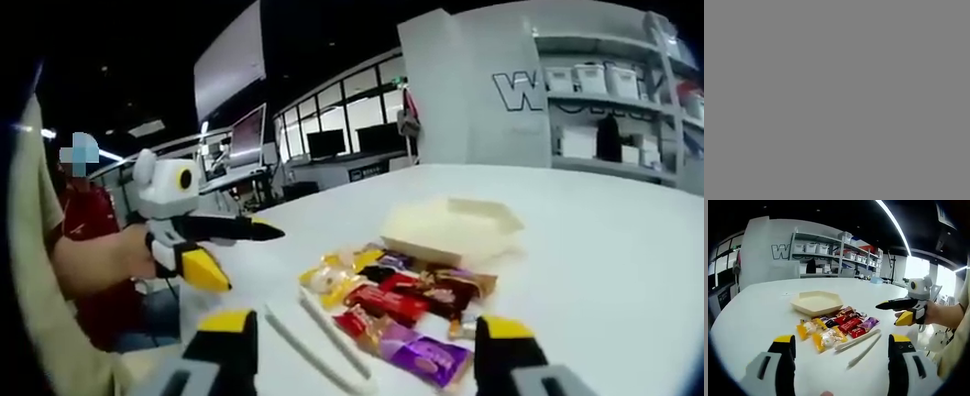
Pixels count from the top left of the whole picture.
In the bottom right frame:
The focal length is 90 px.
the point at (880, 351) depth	0.16 meters.
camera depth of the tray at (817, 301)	0.38 meters.
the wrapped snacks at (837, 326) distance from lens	0.23 meters.
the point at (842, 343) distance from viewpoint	0.17 meters.
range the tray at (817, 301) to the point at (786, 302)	0.15 meters.
